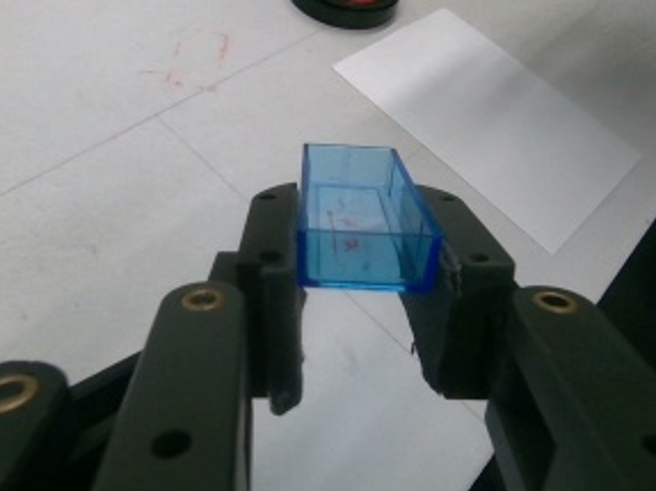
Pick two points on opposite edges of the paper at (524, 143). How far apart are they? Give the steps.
Physical span ≈ 14.5 cm
Edges: (396, 34), (596, 204)
Span in pixels = sqrt((596 - 396)^2 + (204 - 34)^2) = 262 px
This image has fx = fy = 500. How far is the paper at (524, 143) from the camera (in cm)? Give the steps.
Depth = focal length * physical span / span in pixels = 500 * 14.5 / 262 = 27.7 cm
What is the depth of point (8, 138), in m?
0.20
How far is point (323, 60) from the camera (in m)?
0.26
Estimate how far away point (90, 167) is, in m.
0.20
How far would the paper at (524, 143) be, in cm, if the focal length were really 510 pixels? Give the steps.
Depth = focal length * physical span / span in pixels = 510 * 14.5 / 262 = 28.2 cm
